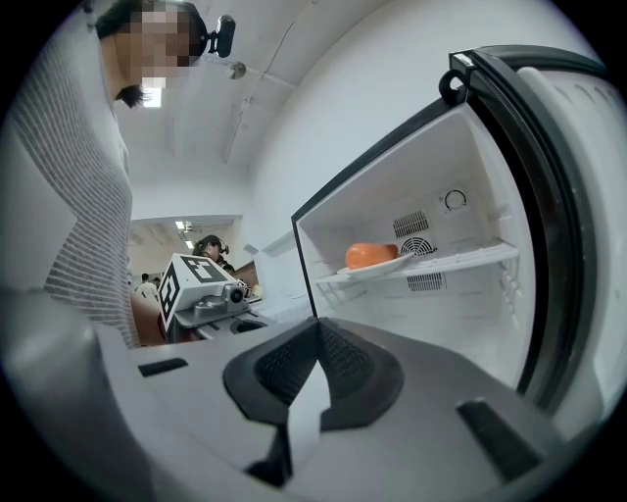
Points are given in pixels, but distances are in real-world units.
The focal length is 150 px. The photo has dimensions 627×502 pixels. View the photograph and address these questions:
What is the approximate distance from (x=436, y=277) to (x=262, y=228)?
2.127 meters

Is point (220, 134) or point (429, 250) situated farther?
point (220, 134)

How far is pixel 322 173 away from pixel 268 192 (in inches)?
39.62

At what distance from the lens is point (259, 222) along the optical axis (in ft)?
7.036

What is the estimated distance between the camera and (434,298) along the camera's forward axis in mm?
298

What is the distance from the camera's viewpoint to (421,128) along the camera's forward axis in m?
0.117

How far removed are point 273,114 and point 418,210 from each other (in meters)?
2.305

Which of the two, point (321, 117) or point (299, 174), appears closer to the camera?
point (321, 117)

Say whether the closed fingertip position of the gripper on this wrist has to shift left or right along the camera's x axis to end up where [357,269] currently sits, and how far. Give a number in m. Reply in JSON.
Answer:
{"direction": "right", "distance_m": 0.062}

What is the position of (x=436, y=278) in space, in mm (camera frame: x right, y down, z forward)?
(287, 72, 293)

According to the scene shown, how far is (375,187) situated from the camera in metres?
0.245

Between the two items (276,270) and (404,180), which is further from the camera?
(276,270)

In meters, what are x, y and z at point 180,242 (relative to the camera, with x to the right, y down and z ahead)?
(-4.330, -0.204, 3.738)

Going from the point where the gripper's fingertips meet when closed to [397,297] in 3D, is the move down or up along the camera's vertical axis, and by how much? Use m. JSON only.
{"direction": "down", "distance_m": 0.086}

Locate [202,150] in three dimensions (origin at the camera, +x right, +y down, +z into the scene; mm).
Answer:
(-2005, -1732, 1923)

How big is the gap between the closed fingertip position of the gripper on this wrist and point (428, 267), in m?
0.156

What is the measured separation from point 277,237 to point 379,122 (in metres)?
1.478

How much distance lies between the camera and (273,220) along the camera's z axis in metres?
1.775

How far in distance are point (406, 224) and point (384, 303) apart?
0.797 ft

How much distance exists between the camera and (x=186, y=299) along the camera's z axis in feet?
0.398

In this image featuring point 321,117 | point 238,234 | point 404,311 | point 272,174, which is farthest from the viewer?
point 238,234

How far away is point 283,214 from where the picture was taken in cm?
157.6

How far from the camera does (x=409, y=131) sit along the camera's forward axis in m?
0.129

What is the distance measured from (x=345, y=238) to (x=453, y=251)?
28.3 cm

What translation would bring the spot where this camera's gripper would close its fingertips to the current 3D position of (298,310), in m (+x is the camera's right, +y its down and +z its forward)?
(-0.160, 0.511, 1.188)

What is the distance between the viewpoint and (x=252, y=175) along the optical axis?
2.241 meters

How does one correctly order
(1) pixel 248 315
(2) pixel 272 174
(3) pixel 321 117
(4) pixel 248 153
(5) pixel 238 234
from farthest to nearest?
(5) pixel 238 234 → (4) pixel 248 153 → (2) pixel 272 174 → (3) pixel 321 117 → (1) pixel 248 315
